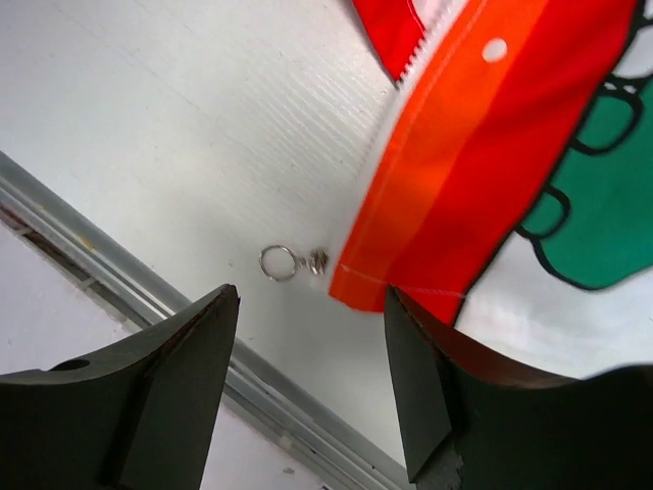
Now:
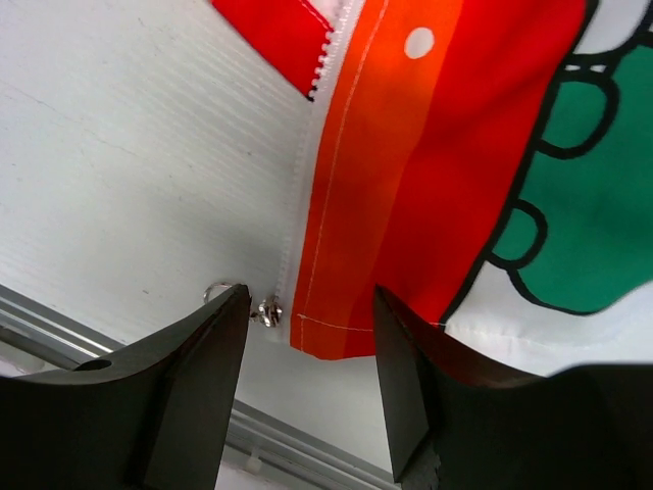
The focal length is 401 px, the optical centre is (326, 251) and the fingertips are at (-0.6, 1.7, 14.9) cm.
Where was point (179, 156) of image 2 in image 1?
[286, 157]
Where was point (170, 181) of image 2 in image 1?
[274, 176]
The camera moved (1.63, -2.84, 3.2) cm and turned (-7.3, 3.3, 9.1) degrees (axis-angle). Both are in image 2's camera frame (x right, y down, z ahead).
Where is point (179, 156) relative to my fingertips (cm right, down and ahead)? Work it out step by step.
Match in image 1: (286, 157)
Lens distortion: small
Without the rotation = (286, 157) rotated by (7.3, -3.3, -9.1) degrees = (241, 110)
Shift in x = 241 - 179 = 62 px
Pixels from centre = 241 - 326 = -85 px
Depth = (focal length * move right - pixels from centre * move ahead) / shift = (401 * 1.63 - (-85) * 3.2) / 62 = (653.63 - (-272)) / 62 = 925.63 / 62 = 14.9 cm
Right of the camera = (x - centre x) * depth / focal length = (179 - 326) * 14.9 / 401 = -5.5 cm
Down from the camera = (y - centre y) * depth / focal length = (156 - 251) * 14.9 / 401 = -3.5 cm
From the fingertips = (right, down, depth) - fingertips = (-5.5, -3.5, 14.9) - (-0.6, 1.7, 14.9) = (-4.9, -5.2, 0.0) cm
If I closed now, would that point be between the fingertips? no
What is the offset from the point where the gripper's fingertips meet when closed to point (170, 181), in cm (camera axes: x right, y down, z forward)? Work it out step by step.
Match in image 1: (274, 176)
Lens distortion: small
Without the rotation = (274, 176) rotated by (7.3, -3.3, -9.1) degrees = (232, 132)
Shift in x = 232 - 170 = 62 px
Pixels from centre = 232 - 326 = -94 px
Depth = (focal length * move right - pixels from centre * move ahead) / shift = (401 * 1.63 - (-94) * 3.2) / 62 = (653.63 - (-300.8)) / 62 = 954.43 / 62 = 15.4 cm
Right of the camera = (x - centre x) * depth / focal length = (170 - 326) * 15.4 / 401 = -6.0 cm
Down from the camera = (y - centre y) * depth / focal length = (181 - 251) * 15.4 / 401 = -2.7 cm
From the fingertips = (right, down, depth) - fingertips = (-6.0, -2.7, 15.4) - (-0.6, 1.7, 14.9) = (-5.4, -4.4, 0.5) cm
If I closed now, would that point be between the fingertips? no
